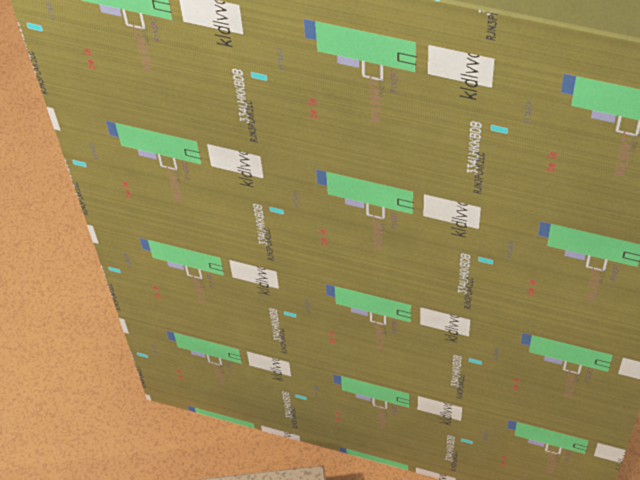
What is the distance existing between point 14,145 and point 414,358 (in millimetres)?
279

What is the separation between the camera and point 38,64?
425 mm

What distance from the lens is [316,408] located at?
0.574 metres

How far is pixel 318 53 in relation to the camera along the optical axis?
1.243 feet

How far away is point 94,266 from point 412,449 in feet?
0.590

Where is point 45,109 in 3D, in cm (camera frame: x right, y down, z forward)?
(-13.7, -6.5, 71.1)

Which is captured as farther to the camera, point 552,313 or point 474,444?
point 474,444

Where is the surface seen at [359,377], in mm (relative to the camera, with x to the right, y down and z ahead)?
(15, 52, 538)

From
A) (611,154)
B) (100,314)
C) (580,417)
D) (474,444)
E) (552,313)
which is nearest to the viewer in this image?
(611,154)

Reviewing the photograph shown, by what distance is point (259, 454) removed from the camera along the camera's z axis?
607 mm

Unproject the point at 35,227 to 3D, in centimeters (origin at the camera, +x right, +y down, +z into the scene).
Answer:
(-13.5, -0.6, 67.4)

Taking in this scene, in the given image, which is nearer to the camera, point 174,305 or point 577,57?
point 577,57

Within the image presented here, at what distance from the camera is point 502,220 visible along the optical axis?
41.9 centimetres

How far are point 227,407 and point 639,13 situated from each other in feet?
1.023

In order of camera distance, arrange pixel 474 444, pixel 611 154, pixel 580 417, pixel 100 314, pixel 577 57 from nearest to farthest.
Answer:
1. pixel 577 57
2. pixel 611 154
3. pixel 580 417
4. pixel 474 444
5. pixel 100 314

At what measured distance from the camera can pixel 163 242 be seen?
495 mm

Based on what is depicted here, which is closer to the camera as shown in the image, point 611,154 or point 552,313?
point 611,154

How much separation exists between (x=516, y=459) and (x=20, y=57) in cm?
34.0

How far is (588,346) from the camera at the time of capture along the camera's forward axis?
46.5 centimetres

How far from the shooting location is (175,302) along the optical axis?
53.2 cm

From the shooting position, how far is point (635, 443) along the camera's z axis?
602mm

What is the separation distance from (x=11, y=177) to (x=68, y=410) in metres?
0.131

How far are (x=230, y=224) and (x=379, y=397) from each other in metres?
0.114
